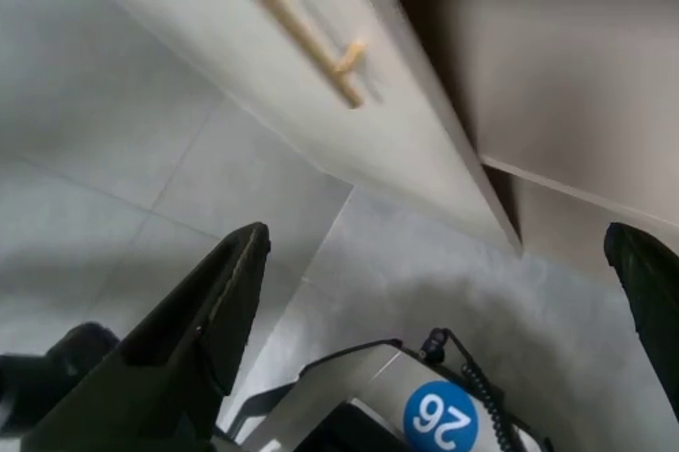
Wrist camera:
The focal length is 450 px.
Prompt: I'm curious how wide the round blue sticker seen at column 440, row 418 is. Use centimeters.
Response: 9.4 cm

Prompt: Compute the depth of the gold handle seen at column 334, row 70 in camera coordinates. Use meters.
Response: 0.282 m

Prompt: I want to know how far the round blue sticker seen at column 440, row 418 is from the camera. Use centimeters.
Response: 54.9 cm

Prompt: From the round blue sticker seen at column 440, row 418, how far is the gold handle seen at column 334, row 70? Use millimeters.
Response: 432 mm

